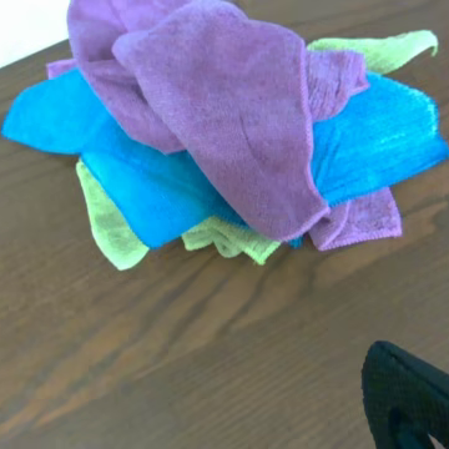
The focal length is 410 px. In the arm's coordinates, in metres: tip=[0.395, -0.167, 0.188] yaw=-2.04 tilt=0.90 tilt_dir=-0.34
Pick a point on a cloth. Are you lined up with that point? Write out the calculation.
Cloth: at (188, 91)
Where the gripper would land if lowered vertically: (212, 404)
Error right in the image ≈ -0.002 m
Error up in the image ≈ 0.181 m
Image right, in the arm's axes = (cos(yaw), sin(yaw)) = (cos(-2.04), sin(-2.04)) = (-0.452, -0.892)
Image up, in the arm's axes = (-sin(yaw), cos(yaw)) = (0.892, -0.452)
Move = error right × image right + error up × image up = -0.002 × (-0.452, -0.892) + 0.181 × (0.892, -0.452) = (0.162, -0.080) m
New position = tip + move = (0.395, -0.167) + (0.162, -0.080) = (0.557, -0.247) m
Distance to move = √(0.162² + (-0.080)²) = 0.181 m
Lined up (within 0.02 m)? 0.181 ≥ 0.02, so no
